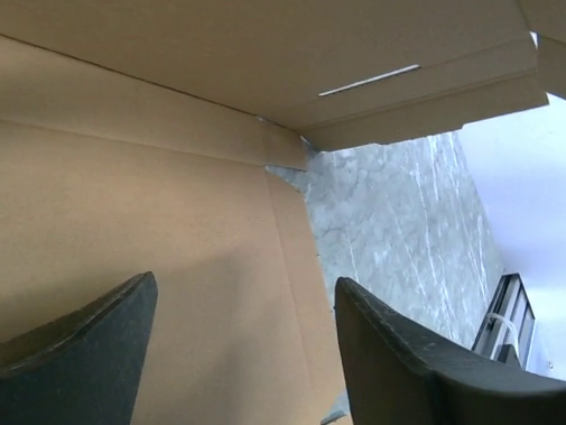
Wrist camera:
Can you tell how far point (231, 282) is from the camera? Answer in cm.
18.9 cm
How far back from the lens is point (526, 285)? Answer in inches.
25.6 in
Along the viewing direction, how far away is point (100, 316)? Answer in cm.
10.1 cm
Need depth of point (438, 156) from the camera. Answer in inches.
19.9 in
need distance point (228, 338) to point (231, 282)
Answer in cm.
2.4 cm
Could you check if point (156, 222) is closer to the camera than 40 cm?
Yes
